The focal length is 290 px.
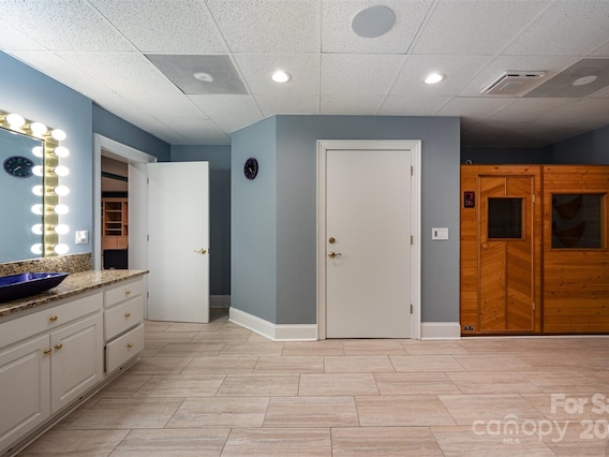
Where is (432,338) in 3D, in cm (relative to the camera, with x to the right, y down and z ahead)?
(142, 121, 317)

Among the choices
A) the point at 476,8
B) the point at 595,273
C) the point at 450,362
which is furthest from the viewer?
the point at 595,273

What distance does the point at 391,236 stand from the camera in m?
3.19

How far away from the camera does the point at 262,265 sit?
3.42 metres

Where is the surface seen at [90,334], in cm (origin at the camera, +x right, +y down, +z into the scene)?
(-149, 74, 214)

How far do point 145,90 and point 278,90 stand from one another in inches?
46.8

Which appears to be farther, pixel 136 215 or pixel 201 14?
pixel 136 215

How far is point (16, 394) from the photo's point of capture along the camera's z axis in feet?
5.34

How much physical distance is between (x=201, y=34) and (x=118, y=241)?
139 inches

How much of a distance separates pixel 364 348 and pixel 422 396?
0.91 meters

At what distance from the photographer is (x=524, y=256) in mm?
3197

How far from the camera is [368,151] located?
320cm

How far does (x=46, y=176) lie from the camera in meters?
2.51

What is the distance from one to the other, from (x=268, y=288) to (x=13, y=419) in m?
2.09

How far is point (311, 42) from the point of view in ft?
6.34

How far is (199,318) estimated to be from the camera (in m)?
3.90

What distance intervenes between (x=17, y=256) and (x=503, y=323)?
178 inches

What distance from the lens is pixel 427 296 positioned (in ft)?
10.5

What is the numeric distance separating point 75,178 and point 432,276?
3635 millimetres

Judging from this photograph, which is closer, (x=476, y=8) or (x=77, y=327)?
(x=476, y=8)

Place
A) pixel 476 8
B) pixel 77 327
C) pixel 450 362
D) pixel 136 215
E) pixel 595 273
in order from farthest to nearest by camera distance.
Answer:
pixel 136 215, pixel 595 273, pixel 450 362, pixel 77 327, pixel 476 8

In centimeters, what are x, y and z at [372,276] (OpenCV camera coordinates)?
(76, 53, 320)

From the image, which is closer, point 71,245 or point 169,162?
point 71,245
